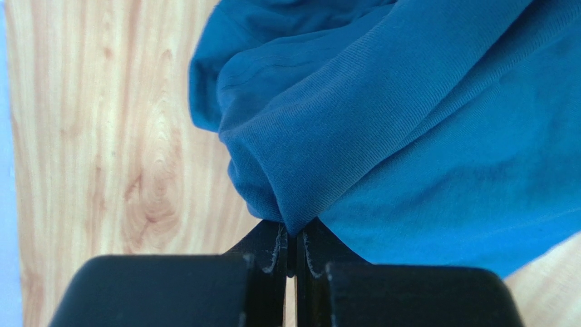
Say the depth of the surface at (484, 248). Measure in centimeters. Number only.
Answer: 19.2
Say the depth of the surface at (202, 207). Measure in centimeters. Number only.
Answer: 25.3
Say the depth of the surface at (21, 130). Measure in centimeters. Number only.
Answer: 27.1
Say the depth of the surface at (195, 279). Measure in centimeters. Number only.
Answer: 3.1
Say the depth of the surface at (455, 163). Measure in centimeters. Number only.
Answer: 16.0
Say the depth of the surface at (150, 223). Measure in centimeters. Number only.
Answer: 27.1
